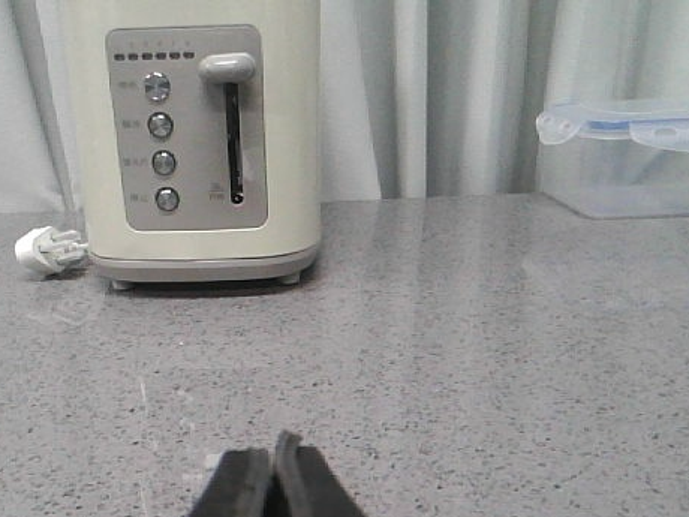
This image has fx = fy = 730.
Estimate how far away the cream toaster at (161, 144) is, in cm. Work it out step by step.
True size ≈ 13.7 cm
Edge pixels: (78, 144), (316, 144)
Size in the image = 316 - 78 = 238 px
Depth = focal length · true size / size in the image = 730 · 13.7 / 238 = 42.0 cm
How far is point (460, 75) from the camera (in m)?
0.664
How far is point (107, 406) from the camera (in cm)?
32.8
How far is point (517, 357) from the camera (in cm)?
36.0
